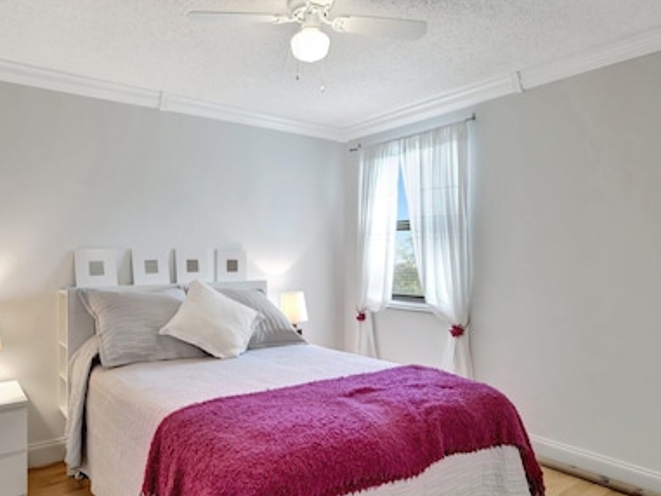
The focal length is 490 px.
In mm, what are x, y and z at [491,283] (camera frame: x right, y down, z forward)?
(1111, 255, 3598)

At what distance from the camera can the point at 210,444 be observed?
1605mm

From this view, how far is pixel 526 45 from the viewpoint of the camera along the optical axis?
118 inches

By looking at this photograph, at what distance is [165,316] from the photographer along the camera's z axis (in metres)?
2.88

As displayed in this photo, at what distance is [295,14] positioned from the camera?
225 cm

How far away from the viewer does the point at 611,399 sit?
3.02 metres

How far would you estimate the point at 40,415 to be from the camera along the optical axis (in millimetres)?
2957

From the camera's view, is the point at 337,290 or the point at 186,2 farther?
the point at 337,290

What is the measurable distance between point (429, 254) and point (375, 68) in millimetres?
1439

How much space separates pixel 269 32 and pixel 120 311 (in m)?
1.77

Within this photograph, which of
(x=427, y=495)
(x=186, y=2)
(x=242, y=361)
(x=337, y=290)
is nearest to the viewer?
(x=427, y=495)

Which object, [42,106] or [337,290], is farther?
[337,290]

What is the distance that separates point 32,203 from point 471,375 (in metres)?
3.21

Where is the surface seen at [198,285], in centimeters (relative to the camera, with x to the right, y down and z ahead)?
(-86, 24, 311)

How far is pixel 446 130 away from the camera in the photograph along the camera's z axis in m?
3.81

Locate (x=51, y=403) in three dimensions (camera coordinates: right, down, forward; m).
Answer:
(-1.80, 1.00, 2.99)

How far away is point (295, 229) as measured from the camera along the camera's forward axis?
4410mm

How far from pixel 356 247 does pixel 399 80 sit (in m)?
1.63

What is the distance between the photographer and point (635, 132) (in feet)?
9.71

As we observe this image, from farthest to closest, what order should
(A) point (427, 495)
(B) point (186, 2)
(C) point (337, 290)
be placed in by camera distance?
(C) point (337, 290) > (B) point (186, 2) > (A) point (427, 495)

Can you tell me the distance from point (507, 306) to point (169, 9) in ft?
9.07

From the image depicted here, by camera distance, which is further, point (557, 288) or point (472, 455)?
point (557, 288)

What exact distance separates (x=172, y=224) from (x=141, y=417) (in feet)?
6.14
